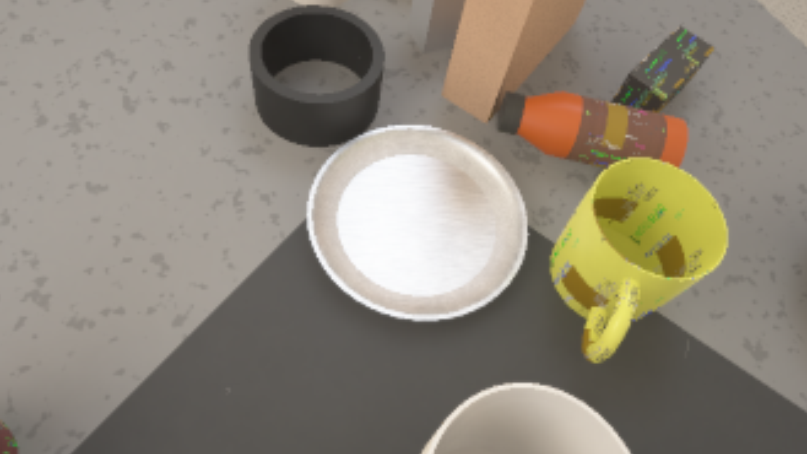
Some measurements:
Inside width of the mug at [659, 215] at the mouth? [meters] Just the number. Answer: 0.08
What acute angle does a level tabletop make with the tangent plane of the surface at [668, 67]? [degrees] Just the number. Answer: 0
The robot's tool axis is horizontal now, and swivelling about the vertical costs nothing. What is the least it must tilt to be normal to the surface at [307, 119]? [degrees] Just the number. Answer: 0
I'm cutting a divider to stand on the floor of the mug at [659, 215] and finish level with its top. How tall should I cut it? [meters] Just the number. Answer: 0.08
